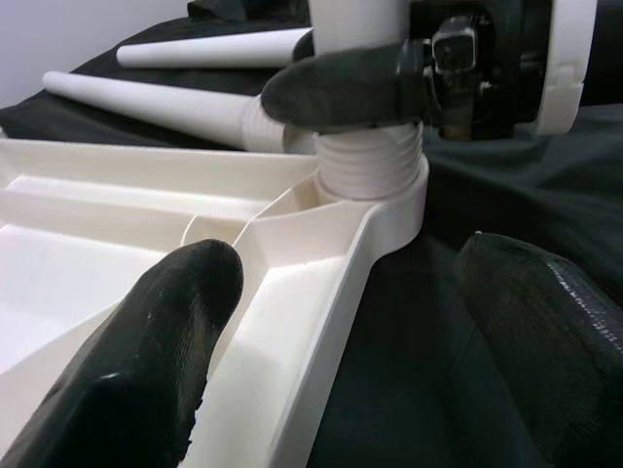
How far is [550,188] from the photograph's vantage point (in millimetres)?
214

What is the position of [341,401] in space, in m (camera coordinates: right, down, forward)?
(0.010, 0.063, 0.148)

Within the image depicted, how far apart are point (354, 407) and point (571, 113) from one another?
0.405 ft

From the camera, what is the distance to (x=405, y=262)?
19.3cm

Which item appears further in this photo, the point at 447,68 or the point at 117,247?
the point at 117,247

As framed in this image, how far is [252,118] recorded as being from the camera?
9.93 inches

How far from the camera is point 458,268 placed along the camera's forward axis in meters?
0.103

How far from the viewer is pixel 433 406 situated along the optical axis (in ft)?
0.465

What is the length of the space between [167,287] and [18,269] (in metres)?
0.228

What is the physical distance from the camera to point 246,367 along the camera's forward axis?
157mm

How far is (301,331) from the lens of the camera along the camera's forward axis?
16.4cm

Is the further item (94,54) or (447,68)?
(94,54)

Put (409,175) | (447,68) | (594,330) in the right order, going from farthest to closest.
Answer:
1. (409,175)
2. (447,68)
3. (594,330)

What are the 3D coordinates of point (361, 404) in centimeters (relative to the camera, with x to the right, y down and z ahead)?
(1.8, 6.3, 14.6)

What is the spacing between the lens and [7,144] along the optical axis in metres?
0.278

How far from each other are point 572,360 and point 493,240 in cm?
3.2

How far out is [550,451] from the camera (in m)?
0.066

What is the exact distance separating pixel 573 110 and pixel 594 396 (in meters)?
0.097

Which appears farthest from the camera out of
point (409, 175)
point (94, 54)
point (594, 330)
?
point (94, 54)

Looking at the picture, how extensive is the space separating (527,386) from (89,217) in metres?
0.244

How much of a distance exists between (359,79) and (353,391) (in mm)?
112

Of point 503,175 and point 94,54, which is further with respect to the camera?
point 94,54

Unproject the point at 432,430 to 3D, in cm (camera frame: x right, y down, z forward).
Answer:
(4.1, 6.8, 13.6)
